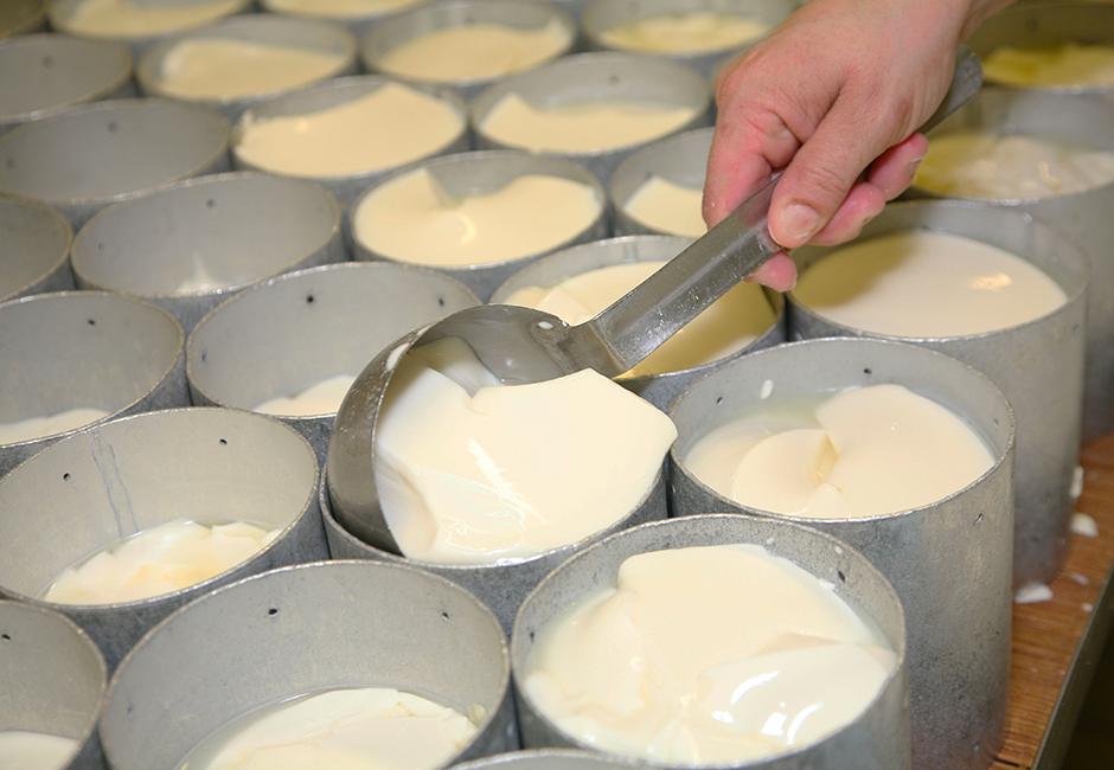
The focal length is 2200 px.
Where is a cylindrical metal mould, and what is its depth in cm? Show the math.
Location: (1009, 361)
Endpoints: (945, 201), (1062, 560)
Apparent span = √((1062 − 945)² + (560 − 201)²) = 378 px
Actual span ≈ 14.6 cm
Depth = focal length × actual span / apparent span = 2200 × 14.6 / 378 = 85.0 cm
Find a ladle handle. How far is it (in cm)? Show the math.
Location: (716, 263)
Endpoints: (577, 345), (979, 64)
Apparent span = √((979 − 577)² + (345 − 64)²) = 490 px
Actual span ≈ 18.2 cm
Depth = focal length × actual span / apparent span = 2200 × 18.2 / 490 = 81.7 cm
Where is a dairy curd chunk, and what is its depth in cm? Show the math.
Location: (705, 659)
Endpoints: (527, 669), (890, 652)
Apparent span = √((890 − 527)² + (669 − 652)²) = 363 px
Actual span ≈ 11.4 cm
Depth = focal length × actual span / apparent span = 2200 × 11.4 / 363 = 69.1 cm
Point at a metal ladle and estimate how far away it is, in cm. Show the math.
Location: (564, 341)
Endpoints: (332, 469), (981, 81)
Apparent span = √((981 − 332)² + (469 − 81)²) = 756 px
Actual span ≈ 27.9 cm
Depth = focal length × actual span / apparent span = 2200 × 27.9 / 756 = 81.2 cm
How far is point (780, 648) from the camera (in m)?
0.694
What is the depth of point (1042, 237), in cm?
91.1
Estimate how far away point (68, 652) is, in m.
0.722
